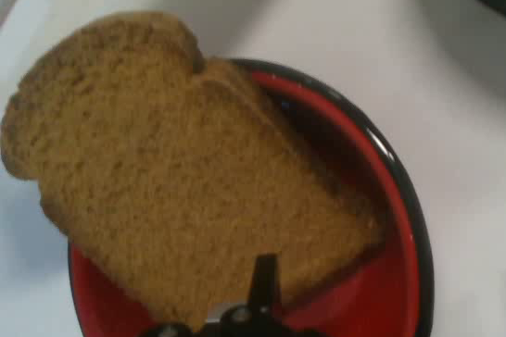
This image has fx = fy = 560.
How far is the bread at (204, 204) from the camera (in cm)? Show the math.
True span ≈ 12.6 cm
Edges: (52, 49), (295, 298)
Apparent span = √((295 - 52)² + (298 - 49)²) = 348 px
Distance = focal length × true span / apparent span = 560 × 12.6 / 348 = 20.3 cm
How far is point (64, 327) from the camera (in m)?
0.31
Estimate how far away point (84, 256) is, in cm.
23.4
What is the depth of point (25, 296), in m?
0.32
